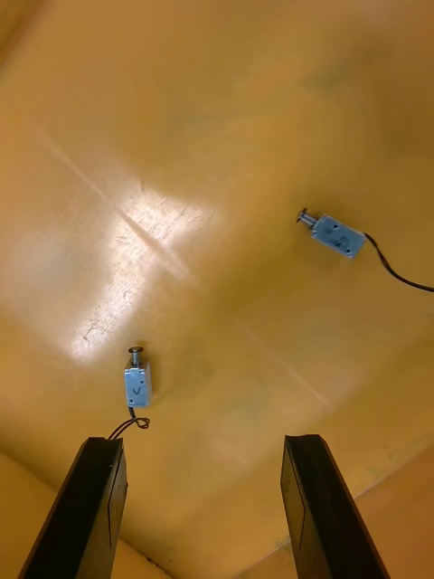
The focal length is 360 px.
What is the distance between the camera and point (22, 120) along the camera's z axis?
0.493ft

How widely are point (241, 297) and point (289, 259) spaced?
28 mm

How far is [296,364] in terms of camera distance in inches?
6.86

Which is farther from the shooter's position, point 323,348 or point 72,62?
point 323,348

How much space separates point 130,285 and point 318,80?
0.386 feet

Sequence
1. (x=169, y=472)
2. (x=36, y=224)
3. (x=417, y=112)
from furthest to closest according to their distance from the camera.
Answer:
(x=169, y=472) > (x=36, y=224) > (x=417, y=112)

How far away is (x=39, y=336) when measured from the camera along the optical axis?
0.179 metres

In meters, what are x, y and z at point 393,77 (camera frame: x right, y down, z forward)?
(0.072, -0.079, 0.136)

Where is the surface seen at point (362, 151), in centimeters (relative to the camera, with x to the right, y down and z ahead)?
(6.3, -5.3, 14.5)

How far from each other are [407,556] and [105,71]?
25.3 cm

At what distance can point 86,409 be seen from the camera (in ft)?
0.623

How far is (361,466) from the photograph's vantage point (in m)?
0.189

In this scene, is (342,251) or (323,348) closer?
(342,251)

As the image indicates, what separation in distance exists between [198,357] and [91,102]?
124 mm

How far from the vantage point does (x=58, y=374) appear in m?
0.185

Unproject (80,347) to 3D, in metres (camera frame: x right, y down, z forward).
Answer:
(-0.065, 0.034, 0.179)

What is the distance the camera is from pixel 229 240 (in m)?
0.159

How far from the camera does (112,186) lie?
15.6 centimetres

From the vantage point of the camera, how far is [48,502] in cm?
19.9

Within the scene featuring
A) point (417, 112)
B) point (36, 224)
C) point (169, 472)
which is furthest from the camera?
point (169, 472)

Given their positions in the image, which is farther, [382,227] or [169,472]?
[169,472]

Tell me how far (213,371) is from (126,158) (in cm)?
10.8

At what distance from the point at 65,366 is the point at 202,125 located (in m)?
0.135
